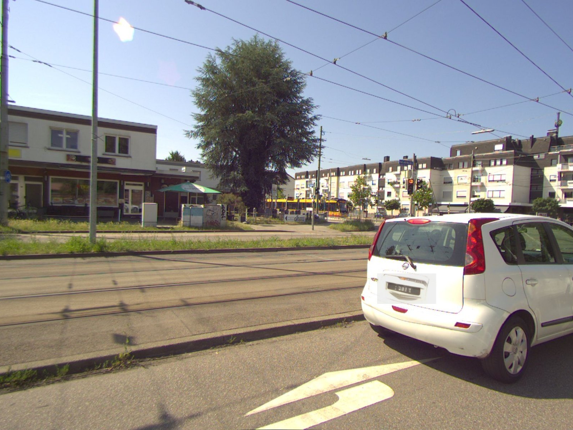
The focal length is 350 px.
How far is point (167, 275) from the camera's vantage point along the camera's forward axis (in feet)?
23.4

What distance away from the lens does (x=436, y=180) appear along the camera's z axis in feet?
242

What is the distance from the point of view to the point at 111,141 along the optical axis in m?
28.7

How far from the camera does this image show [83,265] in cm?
780

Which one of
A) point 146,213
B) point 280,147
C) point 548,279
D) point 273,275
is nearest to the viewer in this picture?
point 548,279

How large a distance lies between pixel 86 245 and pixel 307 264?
238 inches

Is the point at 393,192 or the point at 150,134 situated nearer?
the point at 150,134

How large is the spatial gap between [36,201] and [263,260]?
23.4 m

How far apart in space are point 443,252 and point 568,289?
4.81 feet

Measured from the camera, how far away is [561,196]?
5968 centimetres

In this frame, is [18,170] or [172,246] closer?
[172,246]

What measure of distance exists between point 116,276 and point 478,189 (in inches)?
2840

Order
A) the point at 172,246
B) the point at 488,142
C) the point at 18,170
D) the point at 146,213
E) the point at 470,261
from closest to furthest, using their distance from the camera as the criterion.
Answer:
the point at 470,261
the point at 172,246
the point at 146,213
the point at 18,170
the point at 488,142

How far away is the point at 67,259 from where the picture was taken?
8448mm

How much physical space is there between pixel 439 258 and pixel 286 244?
29.3ft

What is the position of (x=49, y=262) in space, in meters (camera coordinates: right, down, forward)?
(-5.49, 1.06, 8.05)

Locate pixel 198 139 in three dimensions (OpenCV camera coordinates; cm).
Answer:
(-963, -796, 3839)

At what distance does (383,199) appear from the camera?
77.3 m

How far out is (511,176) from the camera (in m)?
63.0

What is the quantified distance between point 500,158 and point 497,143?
5.29m

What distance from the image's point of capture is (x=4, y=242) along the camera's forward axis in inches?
350

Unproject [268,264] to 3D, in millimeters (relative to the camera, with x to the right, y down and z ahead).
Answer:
(-457, 1216, 8892)

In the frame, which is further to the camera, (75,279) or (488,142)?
(488,142)
